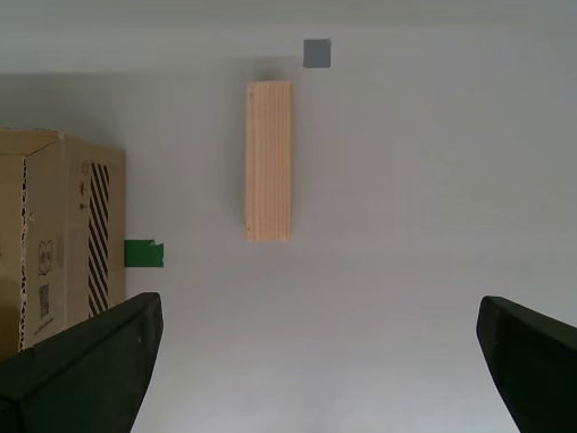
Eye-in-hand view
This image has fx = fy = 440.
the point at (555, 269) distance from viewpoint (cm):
39.8
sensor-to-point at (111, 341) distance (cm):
8.0
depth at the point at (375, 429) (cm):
40.5
